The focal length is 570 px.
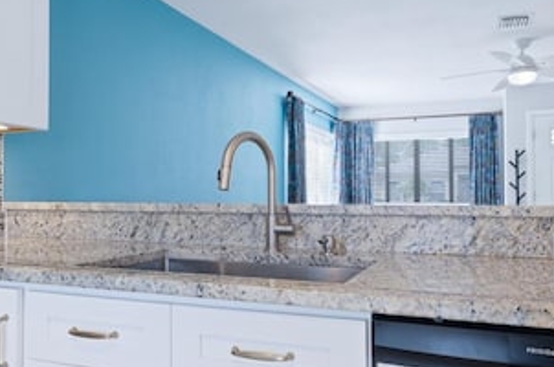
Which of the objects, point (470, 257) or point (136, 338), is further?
point (470, 257)

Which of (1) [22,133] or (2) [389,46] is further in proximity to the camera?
(2) [389,46]

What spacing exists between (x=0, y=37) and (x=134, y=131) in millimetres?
1211

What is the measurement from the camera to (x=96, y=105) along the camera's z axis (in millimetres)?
2785

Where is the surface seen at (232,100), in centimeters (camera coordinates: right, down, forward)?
(-34, -63, 435)

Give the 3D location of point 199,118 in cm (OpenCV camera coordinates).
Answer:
(-52, -43, 379)

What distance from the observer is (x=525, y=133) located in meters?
5.98

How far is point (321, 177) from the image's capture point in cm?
698

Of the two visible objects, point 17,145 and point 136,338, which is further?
point 17,145

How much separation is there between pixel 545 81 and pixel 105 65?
15.0ft

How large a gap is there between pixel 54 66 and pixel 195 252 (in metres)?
1.18

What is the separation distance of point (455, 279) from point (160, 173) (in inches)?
91.9

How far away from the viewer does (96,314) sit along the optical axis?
4.34 ft

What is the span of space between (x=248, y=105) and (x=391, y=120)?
308 centimetres

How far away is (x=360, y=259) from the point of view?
5.59 feet

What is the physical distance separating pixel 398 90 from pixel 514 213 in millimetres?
4873

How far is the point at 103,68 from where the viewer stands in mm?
2857

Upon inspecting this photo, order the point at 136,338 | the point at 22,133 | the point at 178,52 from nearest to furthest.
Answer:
the point at 136,338 → the point at 22,133 → the point at 178,52

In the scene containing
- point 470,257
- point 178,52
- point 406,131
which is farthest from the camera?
point 406,131

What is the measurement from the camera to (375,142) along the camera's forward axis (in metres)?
7.35

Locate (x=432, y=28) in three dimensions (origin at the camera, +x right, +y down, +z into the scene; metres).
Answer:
(1.10, -1.09, 4.08)

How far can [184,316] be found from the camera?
123 cm

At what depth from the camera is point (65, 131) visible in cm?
257
